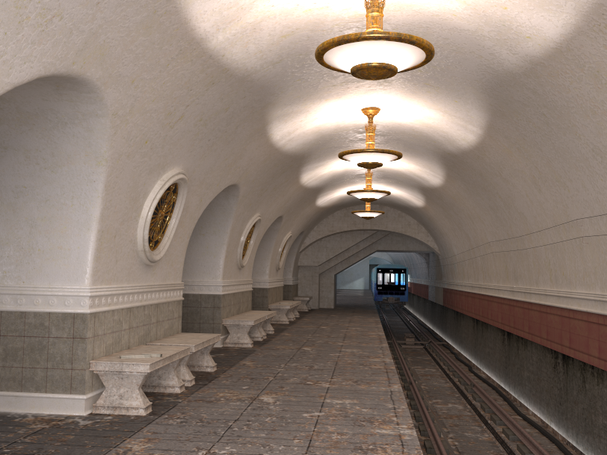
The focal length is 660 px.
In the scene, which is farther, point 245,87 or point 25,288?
point 245,87

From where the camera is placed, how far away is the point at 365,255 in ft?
88.9

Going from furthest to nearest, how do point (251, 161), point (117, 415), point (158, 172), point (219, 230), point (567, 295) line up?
point (219, 230) → point (251, 161) → point (567, 295) → point (158, 172) → point (117, 415)

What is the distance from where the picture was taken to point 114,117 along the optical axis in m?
5.81

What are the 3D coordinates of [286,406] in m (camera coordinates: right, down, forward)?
(-0.18, 1.88, 6.95)

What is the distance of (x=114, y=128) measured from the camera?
593 cm

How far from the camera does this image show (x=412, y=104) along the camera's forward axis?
9.93 meters

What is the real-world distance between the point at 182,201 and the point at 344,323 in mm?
10992

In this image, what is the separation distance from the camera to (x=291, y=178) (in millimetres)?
14186

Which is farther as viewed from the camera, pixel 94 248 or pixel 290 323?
pixel 290 323

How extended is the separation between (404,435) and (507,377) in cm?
908

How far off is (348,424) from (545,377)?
6.23 metres

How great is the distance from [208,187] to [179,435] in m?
4.67

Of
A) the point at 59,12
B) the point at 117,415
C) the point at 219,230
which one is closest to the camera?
the point at 59,12

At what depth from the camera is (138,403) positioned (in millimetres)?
6397

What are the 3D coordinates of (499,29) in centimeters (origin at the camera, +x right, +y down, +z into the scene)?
(188, -190, 639)

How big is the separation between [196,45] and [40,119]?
1529 millimetres

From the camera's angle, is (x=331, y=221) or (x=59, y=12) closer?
(x=59, y=12)

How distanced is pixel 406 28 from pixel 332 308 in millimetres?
20776

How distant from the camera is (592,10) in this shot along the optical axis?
17.1 feet

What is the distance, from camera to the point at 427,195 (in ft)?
59.0

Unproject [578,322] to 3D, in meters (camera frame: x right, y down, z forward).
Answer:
(3.78, 1.31, 9.21)

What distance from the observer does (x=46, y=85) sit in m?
5.23
